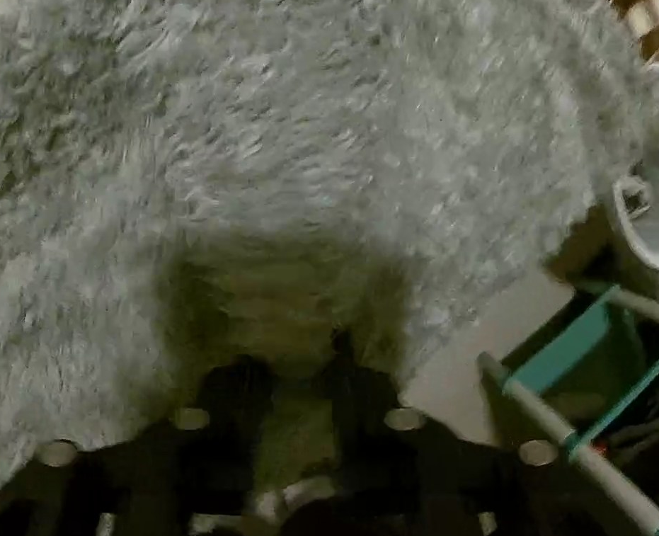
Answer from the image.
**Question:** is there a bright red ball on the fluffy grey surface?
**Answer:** no, there isn't one

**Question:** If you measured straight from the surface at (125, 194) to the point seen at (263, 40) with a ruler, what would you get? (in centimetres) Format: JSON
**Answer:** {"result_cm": 7.5}

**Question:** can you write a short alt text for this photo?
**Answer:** a dark gripper reaches over a fluffy grey surface, with a green and white frame off to the right.

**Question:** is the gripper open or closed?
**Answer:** the gripper looks open, with a gap between its two dark fingers.

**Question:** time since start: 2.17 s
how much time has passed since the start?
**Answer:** 2.17 s

